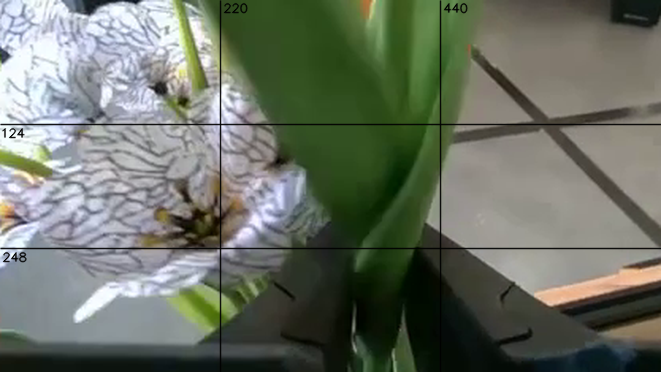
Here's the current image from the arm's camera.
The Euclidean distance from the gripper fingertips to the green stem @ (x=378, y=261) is 0.02 meters.
